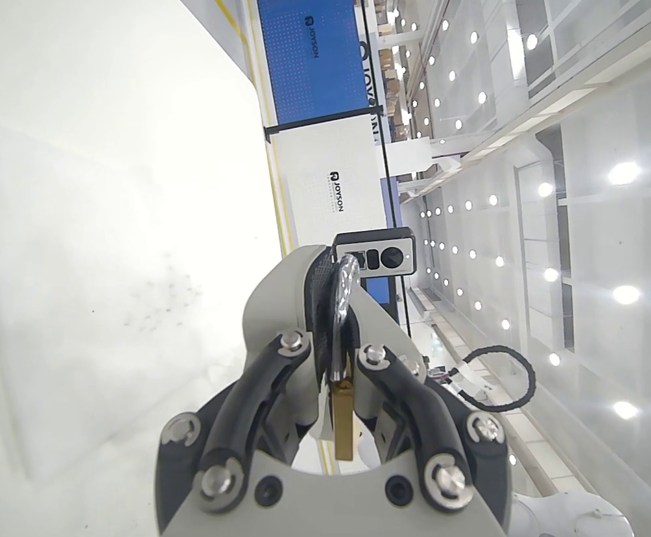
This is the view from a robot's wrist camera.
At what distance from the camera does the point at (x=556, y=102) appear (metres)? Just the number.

3.261

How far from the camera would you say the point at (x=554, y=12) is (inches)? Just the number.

124.5

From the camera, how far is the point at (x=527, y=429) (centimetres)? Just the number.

467.6

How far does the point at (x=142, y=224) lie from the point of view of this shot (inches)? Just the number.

11.1

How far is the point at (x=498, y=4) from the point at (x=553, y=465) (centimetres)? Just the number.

642.0

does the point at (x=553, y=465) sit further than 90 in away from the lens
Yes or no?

Yes

